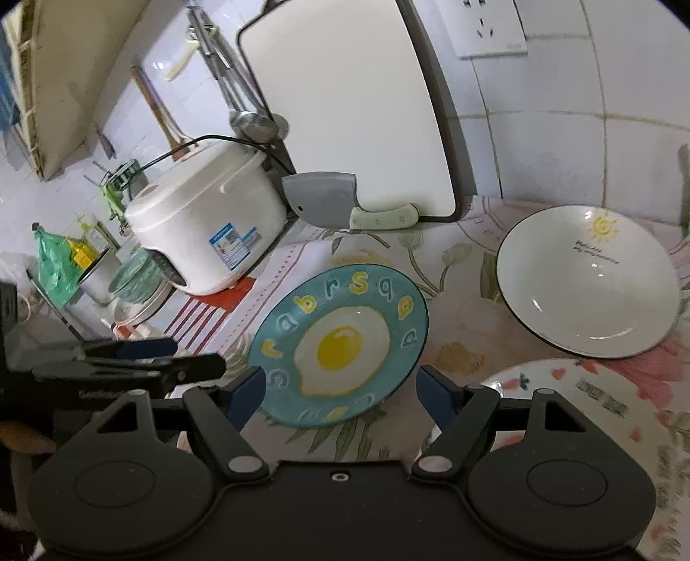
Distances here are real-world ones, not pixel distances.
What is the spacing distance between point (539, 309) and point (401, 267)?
179 mm

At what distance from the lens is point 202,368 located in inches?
8.07

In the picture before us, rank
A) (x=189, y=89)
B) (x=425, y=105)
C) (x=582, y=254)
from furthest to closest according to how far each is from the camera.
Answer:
(x=189, y=89) > (x=425, y=105) > (x=582, y=254)

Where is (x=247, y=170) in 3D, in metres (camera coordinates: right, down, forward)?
(-0.151, -0.210, 0.478)

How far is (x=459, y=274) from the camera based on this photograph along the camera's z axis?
0.347 meters

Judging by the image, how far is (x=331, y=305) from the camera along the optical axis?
39.3 centimetres

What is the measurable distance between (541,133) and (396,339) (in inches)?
12.10

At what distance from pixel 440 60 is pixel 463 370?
13.83 inches

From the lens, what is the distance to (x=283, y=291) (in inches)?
18.26

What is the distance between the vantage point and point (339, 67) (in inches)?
13.29

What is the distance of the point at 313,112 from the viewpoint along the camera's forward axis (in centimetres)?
41.4

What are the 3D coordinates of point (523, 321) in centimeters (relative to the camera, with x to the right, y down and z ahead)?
(15.3, 1.8, 23.8)

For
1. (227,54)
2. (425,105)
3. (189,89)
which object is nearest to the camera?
(425,105)

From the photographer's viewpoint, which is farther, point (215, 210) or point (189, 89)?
point (189, 89)

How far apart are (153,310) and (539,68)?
0.784m

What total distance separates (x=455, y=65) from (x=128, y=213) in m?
0.546

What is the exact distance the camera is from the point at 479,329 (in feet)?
0.950

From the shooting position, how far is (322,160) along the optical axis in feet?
1.542

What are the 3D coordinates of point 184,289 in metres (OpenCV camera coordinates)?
(-0.281, -0.019, 0.534)

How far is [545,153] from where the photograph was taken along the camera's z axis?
1.025 ft

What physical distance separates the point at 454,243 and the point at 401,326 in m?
0.146

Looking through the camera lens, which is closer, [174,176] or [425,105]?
[425,105]

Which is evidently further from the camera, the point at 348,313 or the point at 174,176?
the point at 174,176
